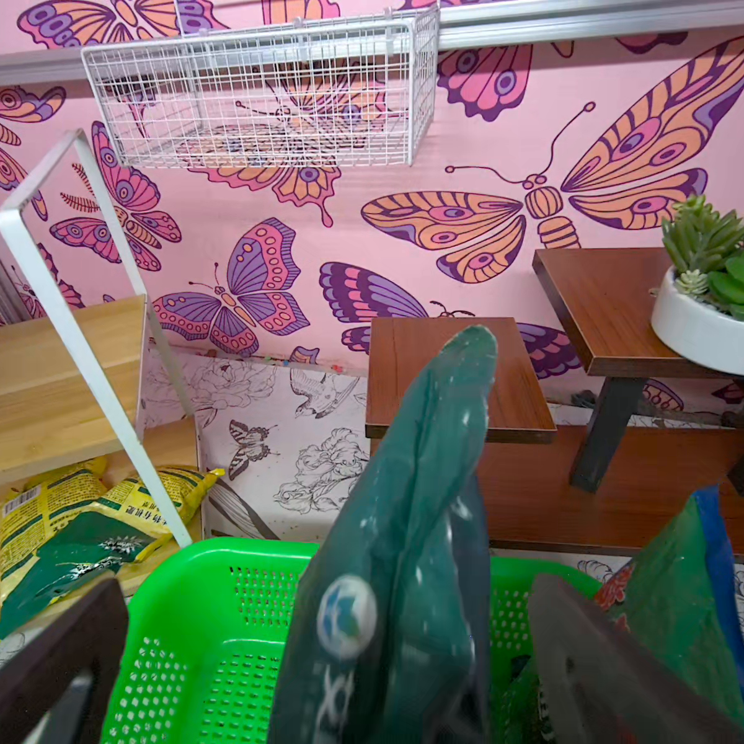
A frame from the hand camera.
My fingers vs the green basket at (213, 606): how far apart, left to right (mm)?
102 millimeters to the left.

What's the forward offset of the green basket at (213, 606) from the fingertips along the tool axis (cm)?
About 17.4 centimeters.

